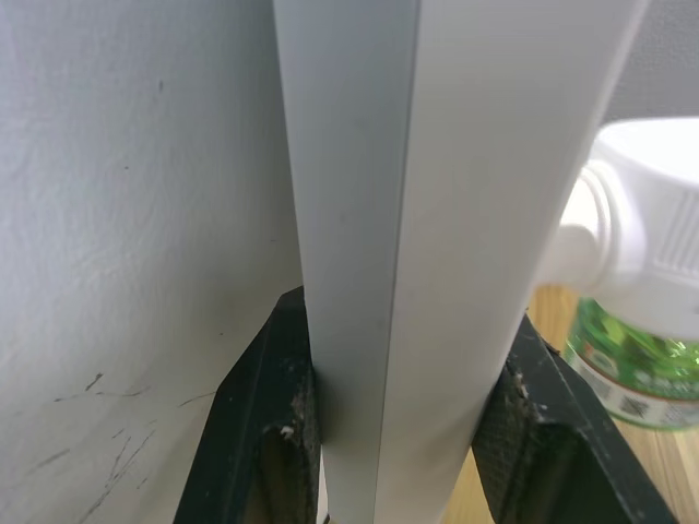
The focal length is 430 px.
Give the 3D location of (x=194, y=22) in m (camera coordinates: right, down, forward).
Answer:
(-0.024, -0.037, 0.066)

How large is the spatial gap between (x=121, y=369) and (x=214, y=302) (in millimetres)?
20

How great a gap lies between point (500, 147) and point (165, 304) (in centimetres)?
6.2

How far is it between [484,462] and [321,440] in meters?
0.028

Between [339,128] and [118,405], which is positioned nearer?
[339,128]

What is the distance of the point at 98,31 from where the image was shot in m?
0.057

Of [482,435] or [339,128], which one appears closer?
[339,128]

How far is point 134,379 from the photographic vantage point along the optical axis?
7.8 cm

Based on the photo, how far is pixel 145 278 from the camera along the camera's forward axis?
2.90 inches

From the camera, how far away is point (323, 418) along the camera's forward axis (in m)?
0.073

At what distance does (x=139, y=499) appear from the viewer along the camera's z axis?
0.289 feet

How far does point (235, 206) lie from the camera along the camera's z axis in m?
0.082

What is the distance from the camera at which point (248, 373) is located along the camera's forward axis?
0.068 m

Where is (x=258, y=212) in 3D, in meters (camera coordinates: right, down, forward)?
(-0.018, -0.009, 0.087)

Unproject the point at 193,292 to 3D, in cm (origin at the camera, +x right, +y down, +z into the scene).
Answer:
(-2.9, 0.6, 8.0)

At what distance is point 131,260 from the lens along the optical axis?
7.1 cm

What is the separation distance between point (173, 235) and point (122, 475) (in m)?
0.050

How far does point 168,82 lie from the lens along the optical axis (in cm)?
6.6

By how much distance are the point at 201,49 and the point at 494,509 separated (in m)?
0.086
